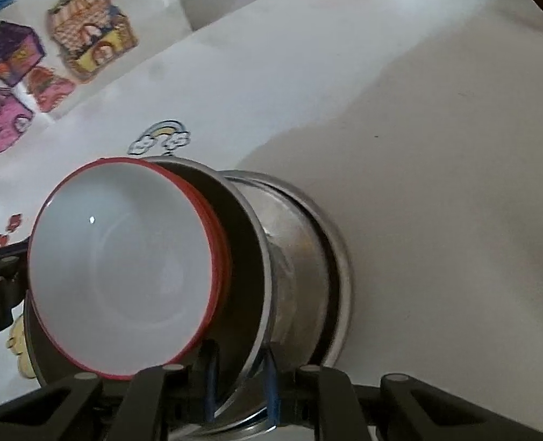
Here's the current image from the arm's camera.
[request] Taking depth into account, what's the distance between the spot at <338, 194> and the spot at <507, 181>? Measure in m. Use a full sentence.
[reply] A straight line from the spot at <338, 194> to the spot at <507, 181> would be 0.119 m long.
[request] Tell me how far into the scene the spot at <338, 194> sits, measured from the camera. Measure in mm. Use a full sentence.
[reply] The spot at <338, 194> lies at roughly 264 mm from the camera.
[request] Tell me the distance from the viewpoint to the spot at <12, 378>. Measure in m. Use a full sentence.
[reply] From the lens, the spot at <12, 378> is about 0.253 m away.
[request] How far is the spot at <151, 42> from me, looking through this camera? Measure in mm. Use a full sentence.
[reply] The estimated depth of the spot at <151, 42> from the camera is 401 mm.
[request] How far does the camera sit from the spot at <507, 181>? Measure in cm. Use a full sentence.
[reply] The distance from the camera to the spot at <507, 181> is 23.5 cm.
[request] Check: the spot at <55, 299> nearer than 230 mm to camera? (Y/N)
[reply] Y
